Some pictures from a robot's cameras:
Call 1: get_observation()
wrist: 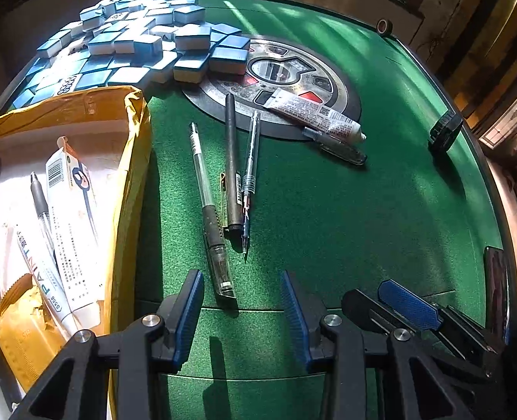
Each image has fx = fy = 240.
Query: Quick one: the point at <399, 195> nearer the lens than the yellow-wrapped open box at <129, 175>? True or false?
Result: false
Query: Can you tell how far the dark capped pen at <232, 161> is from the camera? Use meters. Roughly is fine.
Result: 0.18 m
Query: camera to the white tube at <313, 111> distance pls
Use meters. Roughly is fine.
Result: 0.22 m
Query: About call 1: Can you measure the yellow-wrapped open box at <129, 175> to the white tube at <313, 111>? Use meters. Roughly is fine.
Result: 0.18 m
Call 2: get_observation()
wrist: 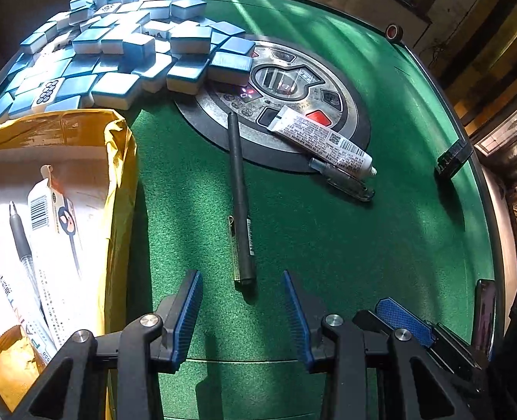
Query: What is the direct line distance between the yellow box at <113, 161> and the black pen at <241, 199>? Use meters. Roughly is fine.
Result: 0.09 m
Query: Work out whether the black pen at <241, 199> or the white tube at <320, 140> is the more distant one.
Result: the white tube
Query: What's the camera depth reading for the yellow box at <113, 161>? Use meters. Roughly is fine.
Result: 0.11 m
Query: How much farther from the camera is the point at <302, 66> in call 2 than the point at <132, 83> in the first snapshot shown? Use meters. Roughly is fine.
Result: 0.07 m
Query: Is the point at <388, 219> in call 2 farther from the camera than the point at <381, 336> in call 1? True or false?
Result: true
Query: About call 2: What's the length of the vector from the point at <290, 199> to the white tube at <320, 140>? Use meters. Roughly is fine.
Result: 0.06 m
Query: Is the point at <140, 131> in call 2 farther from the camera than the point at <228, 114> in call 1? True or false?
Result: false
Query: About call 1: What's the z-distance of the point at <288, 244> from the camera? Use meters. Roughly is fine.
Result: 0.17 m
